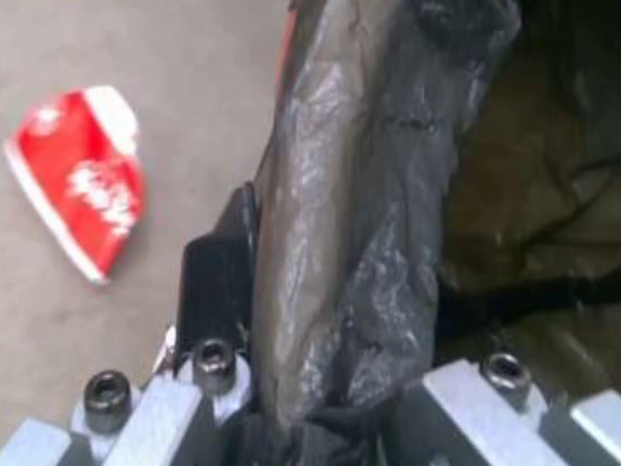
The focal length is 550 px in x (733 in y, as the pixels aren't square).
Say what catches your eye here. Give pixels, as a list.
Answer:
- liner (402, 134)

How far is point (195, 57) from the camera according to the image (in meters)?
0.625

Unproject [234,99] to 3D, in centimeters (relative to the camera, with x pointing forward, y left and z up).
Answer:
(61.2, 8.7, 11.1)

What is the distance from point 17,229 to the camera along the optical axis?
1.436 feet

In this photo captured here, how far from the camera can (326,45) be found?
122 millimetres

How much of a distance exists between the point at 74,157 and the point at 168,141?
0.109m

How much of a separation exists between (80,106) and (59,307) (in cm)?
14.2

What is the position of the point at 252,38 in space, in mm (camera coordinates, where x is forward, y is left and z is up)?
(677, 74, 179)

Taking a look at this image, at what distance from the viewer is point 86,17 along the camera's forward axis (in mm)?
597

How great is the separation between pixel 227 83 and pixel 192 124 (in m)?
0.073

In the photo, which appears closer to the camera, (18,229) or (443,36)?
(443,36)

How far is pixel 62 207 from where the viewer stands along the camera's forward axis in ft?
1.461

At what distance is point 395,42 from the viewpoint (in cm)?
12.6

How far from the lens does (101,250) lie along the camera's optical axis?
43.9 cm

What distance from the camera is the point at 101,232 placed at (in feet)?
1.451

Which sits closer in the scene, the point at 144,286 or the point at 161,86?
the point at 144,286

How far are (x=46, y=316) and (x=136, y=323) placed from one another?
0.232 ft
